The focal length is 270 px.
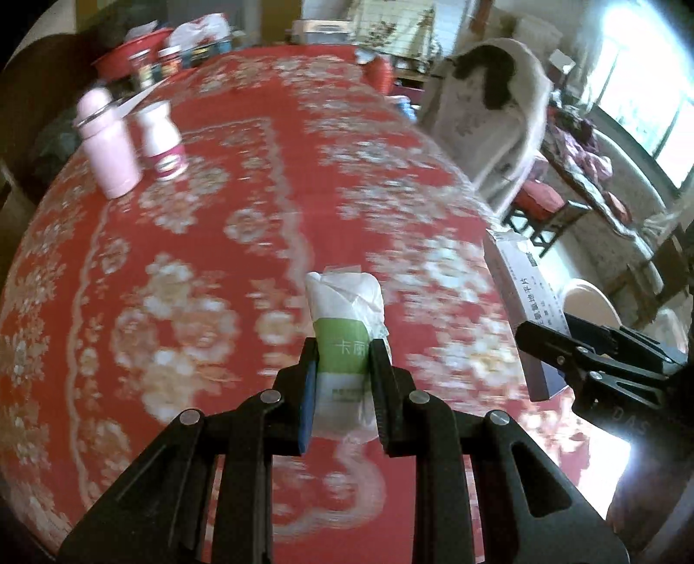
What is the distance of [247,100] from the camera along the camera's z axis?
0.45 m

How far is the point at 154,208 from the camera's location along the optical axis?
0.866 ft

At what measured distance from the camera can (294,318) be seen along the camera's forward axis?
213 mm

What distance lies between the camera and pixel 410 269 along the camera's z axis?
253 millimetres

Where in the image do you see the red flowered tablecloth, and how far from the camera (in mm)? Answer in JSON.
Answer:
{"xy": [260, 195], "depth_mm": 286}

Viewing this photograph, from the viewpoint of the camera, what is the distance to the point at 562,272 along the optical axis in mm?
1384

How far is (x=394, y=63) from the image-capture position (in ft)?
7.03

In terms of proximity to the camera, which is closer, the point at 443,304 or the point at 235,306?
the point at 235,306

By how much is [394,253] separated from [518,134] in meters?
0.62

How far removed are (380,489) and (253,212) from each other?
0.28 m

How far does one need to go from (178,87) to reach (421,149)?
719mm

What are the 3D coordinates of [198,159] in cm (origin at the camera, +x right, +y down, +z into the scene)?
(-21.4, -18.4, 32.2)

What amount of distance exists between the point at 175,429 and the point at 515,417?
25.0cm

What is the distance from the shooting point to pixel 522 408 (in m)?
0.19

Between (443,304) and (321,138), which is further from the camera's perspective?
(321,138)

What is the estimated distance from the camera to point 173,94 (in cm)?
50.2

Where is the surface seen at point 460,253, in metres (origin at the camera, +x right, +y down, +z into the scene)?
(0.128, -0.033, 0.272)

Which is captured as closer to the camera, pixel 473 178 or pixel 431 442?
pixel 431 442
